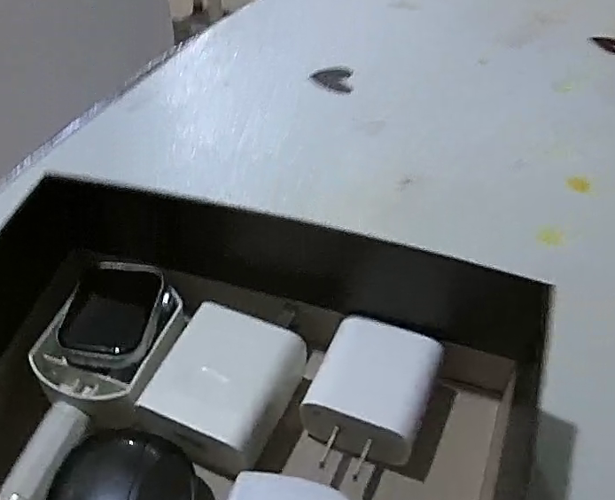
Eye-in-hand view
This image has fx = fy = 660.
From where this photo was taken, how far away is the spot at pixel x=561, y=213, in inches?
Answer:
The range from the camera to the spot at pixel x=561, y=213 is 12.7 inches.
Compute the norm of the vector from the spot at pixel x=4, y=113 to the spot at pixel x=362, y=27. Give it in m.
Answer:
Measured point to point, the spot at pixel x=4, y=113 and the spot at pixel x=362, y=27 are 0.913 meters apart.
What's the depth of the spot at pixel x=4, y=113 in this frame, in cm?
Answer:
The distance between the lens and the spot at pixel x=4, y=113 is 113.2 centimeters.
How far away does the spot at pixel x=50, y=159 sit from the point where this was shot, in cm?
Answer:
From the lens, the spot at pixel x=50, y=159 is about 36.2 centimeters away.
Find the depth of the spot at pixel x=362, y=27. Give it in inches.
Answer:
The estimated depth of the spot at pixel x=362, y=27 from the camera is 17.8 inches.
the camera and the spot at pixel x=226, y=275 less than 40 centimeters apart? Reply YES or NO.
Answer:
YES
